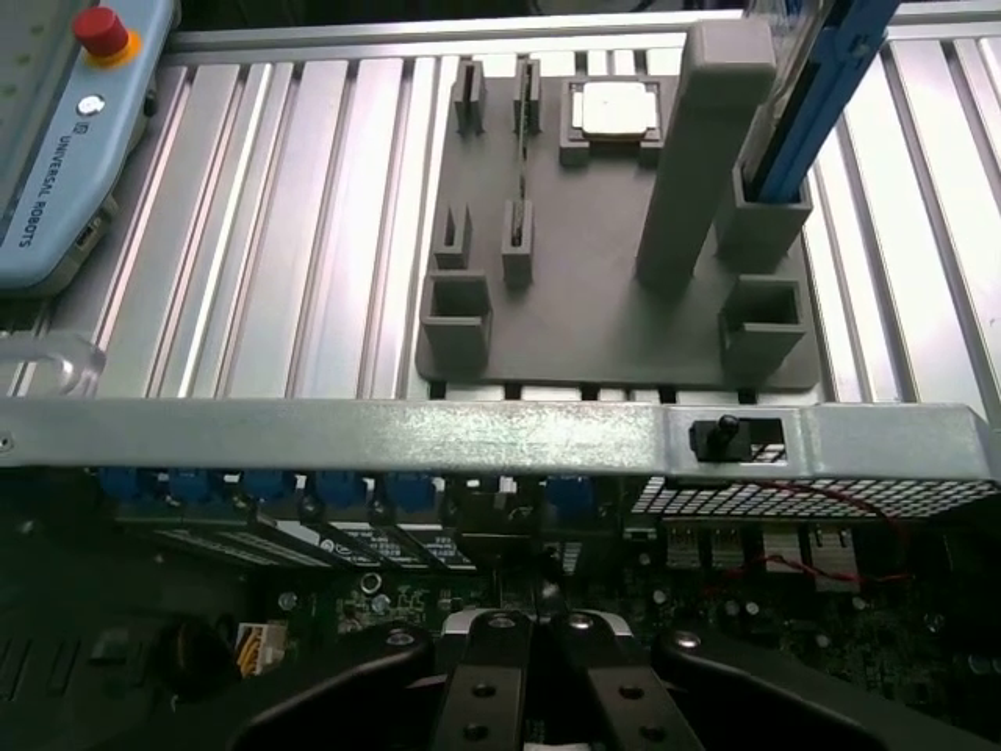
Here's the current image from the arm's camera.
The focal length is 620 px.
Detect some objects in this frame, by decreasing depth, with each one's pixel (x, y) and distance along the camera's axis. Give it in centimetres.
- white square chip: [602, 110]; 36.6 cm
- blue plastic part: [78, 161]; 36.0 cm
- green circuit board: [879, 640]; 24.5 cm
- blue plastic part: [842, 53]; 23.3 cm
- blue plastic part: [125, 485]; 16.8 cm
- blue plastic part: [194, 487]; 16.6 cm
- blue plastic part: [265, 485]; 16.5 cm
- blue plastic part: [333, 488]; 16.3 cm
- blue plastic part: [410, 493]; 16.2 cm
- blue plastic part: [573, 498]; 16.0 cm

